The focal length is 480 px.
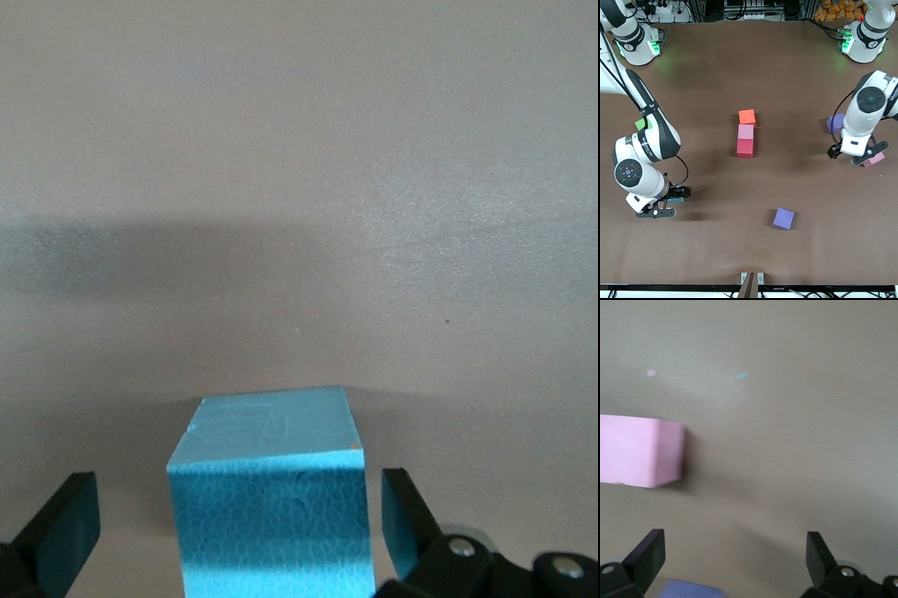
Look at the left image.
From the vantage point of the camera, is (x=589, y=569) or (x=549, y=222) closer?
(x=589, y=569)

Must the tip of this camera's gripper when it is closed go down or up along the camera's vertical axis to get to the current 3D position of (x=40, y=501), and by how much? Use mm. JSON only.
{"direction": "down", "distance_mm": 28}

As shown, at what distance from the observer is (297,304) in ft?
0.65

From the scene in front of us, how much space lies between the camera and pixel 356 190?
19.2 cm

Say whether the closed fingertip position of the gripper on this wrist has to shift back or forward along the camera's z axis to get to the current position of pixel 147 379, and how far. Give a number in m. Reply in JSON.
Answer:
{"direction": "forward", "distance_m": 0.036}

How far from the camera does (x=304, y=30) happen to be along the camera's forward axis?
0.18 m

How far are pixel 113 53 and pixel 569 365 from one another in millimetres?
222

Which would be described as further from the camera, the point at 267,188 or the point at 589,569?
the point at 267,188

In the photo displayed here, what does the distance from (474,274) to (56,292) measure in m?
0.17

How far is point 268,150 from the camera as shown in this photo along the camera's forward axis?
19.0 centimetres

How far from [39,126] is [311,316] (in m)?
0.13

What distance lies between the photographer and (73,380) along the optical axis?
198 millimetres

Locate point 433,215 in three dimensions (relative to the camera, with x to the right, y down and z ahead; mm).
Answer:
(53, -33, 194)

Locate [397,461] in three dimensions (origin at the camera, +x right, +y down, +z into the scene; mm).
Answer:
(42, 69, 206)

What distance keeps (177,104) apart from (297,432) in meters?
0.13

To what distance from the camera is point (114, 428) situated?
0.658 ft

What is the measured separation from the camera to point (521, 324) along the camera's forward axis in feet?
0.66

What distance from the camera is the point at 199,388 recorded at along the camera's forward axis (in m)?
0.20

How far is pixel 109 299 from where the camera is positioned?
0.20 metres

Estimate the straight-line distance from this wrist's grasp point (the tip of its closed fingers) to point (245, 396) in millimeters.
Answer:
40

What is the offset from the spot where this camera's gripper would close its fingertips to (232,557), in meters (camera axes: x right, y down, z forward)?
(-0.001, 0.018, -0.019)

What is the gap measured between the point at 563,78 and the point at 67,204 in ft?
0.66

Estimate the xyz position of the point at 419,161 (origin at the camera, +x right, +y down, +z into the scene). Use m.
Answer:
(0.047, -0.054, 0.192)

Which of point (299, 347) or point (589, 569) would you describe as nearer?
point (589, 569)

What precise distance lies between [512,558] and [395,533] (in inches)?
4.35
